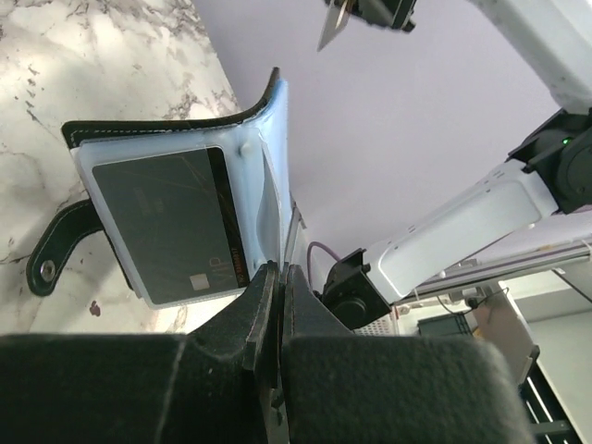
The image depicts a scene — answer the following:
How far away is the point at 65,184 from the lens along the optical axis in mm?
224

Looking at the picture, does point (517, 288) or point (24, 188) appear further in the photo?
point (517, 288)

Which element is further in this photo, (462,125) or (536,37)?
(462,125)

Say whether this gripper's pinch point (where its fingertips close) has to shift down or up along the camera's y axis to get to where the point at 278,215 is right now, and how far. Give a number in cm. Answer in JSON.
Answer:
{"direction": "up", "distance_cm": 2.4}

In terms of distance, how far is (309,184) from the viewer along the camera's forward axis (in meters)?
0.705

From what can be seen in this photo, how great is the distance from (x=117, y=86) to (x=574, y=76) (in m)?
0.390

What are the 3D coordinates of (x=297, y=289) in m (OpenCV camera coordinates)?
(-0.001, 0.019, 0.108)

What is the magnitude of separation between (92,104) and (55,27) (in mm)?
55

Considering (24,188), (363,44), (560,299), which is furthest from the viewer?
(560,299)

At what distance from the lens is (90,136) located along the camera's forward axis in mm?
148

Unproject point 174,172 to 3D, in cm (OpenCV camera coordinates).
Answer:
(-5.5, -2.4, 15.8)

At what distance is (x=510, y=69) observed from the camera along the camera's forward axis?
22.39 inches

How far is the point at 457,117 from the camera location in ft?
2.013

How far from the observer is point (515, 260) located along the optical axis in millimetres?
734

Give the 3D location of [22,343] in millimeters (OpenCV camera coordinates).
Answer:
(-25, 11, 33)

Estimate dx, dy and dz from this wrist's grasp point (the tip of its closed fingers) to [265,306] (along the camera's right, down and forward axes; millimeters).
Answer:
(-2, 2, -55)

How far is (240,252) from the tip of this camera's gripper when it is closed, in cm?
4.2

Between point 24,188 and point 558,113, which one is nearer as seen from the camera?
point 24,188

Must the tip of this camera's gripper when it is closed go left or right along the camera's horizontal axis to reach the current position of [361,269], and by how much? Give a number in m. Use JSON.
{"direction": "right", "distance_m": 0.076}

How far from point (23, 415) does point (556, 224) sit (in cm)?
86.2

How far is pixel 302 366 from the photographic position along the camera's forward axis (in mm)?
31

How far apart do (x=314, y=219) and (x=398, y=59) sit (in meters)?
0.329

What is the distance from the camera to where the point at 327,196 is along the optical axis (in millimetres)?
715

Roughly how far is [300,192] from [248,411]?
66.2 centimetres

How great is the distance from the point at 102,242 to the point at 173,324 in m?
0.087

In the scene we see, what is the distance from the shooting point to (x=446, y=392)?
0.030 meters

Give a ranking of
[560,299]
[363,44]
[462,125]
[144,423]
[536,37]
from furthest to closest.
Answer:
[560,299]
[462,125]
[363,44]
[536,37]
[144,423]
